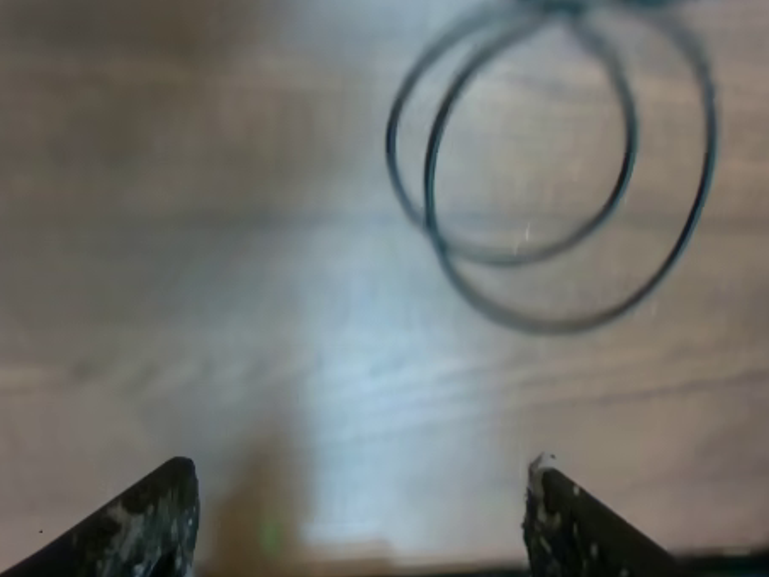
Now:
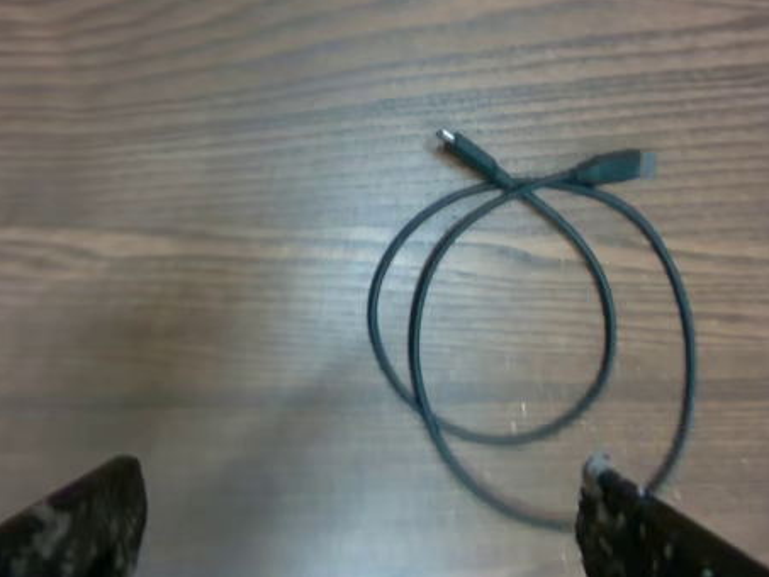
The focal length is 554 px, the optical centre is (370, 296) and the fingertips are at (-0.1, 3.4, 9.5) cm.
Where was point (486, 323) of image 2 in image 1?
[503, 152]
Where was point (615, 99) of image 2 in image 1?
out of view
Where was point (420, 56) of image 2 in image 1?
out of view
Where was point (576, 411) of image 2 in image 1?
[577, 237]
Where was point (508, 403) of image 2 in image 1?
[513, 227]
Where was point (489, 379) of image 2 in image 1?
[498, 203]
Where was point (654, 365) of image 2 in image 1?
[663, 198]
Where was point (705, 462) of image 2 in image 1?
[686, 284]
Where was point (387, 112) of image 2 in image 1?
out of view
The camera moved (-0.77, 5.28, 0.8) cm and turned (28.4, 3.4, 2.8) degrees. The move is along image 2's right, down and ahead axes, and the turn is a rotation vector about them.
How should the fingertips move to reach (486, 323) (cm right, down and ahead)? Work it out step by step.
Same point in image 1: (503, 152)
Lens distortion: small
Without the rotation = (503, 152) rotated by (-28.4, -3.4, -2.8) degrees = (467, 427)
Parallax in y = 427 - 323 = 104 px
Pixels from centre = 427 - 296 = 131 px
Depth = (focal length * move down - pixels from centre * move ahead) / parallax = (554 * 5.28 - 131 * 0.8) / 104 = (2925.12 - 104.8) / 104 = 2820.32 / 104 = 27.1 cm
Right of the camera = (x - centre x) * depth / focal length = (486 - 370) * 27.1 / 554 = 5.7 cm
Down from the camera = (y - centre y) * depth / focal length = (323 - 296) * 27.1 / 554 = 1.3 cm
Offset = (right, down, depth) - fingertips = (5.7, 1.3, 27.1) - (-0.1, 3.4, 9.5) = (5.8, -2.1, 17.6) cm
Is that point where the fingertips would close? no
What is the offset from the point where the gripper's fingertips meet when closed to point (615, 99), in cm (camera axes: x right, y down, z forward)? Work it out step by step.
Same point in image 1: out of view, so can't triangulate
Depth by eye: about 27.6 cm
Right of the camera = (x - centre x) * depth / focal length = (615 - 370) * 27.6 / 554 = 12.2 cm
Down from the camera = (y - centre y) * depth / focal length = (99 - 296) * 27.6 / 554 = -9.8 cm
Offset = (right, down, depth) - fingertips = (12.2, -9.8, 27.6) - (-0.1, 3.4, 9.5) = (12.3, -13.2, 18.1) cm
Is that point where the fingertips would close? no
